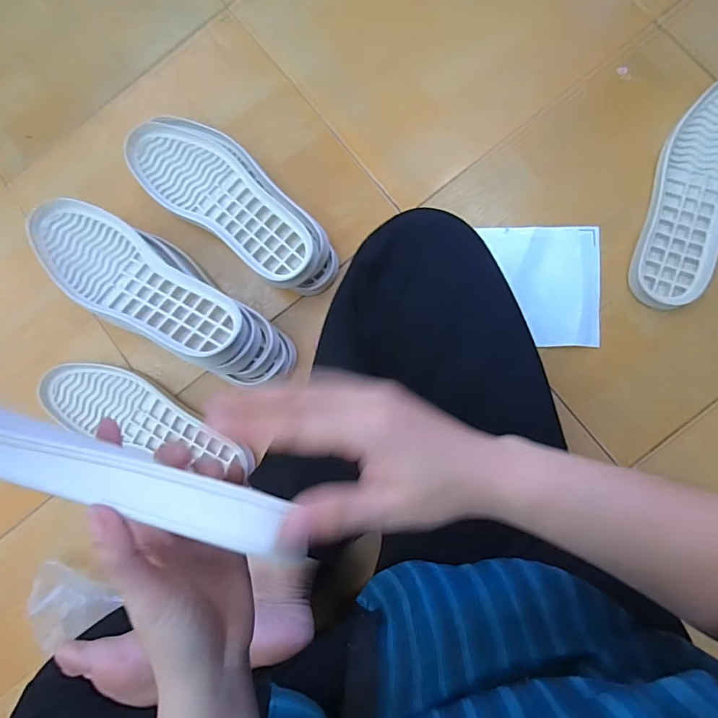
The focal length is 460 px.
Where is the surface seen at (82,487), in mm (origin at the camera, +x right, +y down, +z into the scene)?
(-130, 61, 215)

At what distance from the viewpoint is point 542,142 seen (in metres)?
0.573

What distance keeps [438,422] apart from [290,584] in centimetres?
28.1

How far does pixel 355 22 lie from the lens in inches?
24.20

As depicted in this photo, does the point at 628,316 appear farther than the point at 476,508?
Yes

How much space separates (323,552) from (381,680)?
0.196 metres

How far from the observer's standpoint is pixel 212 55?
2.054 feet

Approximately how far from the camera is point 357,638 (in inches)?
14.74

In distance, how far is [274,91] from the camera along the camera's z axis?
2.004 feet

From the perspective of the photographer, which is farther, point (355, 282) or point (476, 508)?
point (355, 282)

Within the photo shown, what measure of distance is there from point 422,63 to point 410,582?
2.036 ft

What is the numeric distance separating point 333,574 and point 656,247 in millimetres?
533

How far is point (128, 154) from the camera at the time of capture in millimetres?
564

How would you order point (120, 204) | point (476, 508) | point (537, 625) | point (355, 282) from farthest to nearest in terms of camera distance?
point (120, 204), point (355, 282), point (537, 625), point (476, 508)

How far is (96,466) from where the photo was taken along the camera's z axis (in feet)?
0.716

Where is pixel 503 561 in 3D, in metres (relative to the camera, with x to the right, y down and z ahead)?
(0.114, 0.160, 0.362)

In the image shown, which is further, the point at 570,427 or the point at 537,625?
the point at 570,427

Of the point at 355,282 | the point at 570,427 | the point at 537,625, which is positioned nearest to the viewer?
the point at 537,625

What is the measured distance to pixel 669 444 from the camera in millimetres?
519

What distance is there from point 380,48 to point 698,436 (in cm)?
62.4

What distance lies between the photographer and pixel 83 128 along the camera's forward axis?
63.7 centimetres

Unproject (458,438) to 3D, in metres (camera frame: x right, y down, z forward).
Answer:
(0.056, 0.045, 0.260)

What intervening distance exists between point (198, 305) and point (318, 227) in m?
0.164
